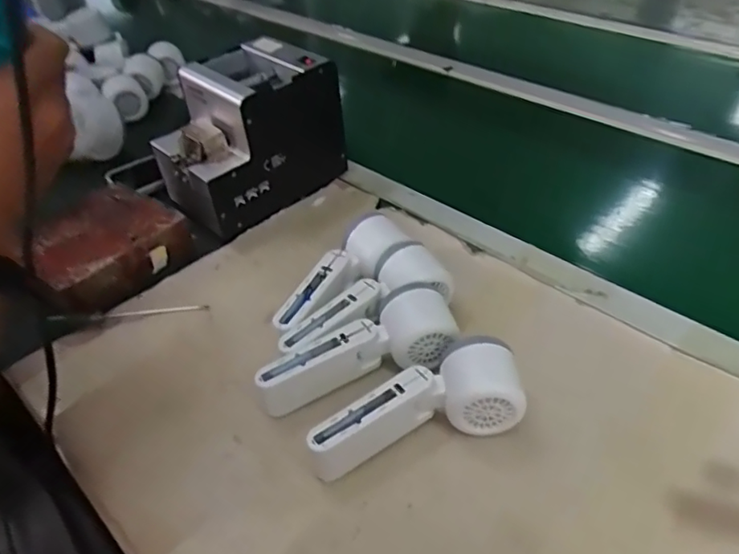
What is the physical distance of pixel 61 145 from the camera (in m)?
0.371

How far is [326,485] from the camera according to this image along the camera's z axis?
407 millimetres

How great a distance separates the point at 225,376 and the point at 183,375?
32 mm

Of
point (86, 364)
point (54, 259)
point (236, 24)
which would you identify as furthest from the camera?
point (236, 24)

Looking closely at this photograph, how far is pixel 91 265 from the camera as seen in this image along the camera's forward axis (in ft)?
1.714

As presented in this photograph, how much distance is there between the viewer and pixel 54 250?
21.50 inches

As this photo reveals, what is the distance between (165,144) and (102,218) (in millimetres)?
111

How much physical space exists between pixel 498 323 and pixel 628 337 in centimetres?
11.0

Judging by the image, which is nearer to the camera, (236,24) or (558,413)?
(558,413)

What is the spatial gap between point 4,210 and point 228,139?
0.746 ft

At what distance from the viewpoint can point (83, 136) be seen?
21.15 inches

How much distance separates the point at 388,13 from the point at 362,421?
135.5 centimetres

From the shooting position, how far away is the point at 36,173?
0.330 meters

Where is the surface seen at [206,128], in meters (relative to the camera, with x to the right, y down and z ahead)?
(-0.175, -0.160, 0.616)

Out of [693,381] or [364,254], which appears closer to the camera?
[693,381]

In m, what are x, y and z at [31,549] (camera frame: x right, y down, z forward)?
(-0.299, 0.241, 0.509)

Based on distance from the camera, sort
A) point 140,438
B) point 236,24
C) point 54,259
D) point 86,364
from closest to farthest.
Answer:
point 140,438, point 86,364, point 54,259, point 236,24

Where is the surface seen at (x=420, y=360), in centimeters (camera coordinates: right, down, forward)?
(4.1, 6.7, 46.2)

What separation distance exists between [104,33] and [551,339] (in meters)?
0.838

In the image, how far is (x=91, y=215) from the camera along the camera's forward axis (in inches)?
23.70

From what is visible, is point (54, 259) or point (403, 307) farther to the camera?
point (54, 259)

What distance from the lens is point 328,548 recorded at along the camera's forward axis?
36.5 cm

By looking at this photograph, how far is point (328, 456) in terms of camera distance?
1.298 ft
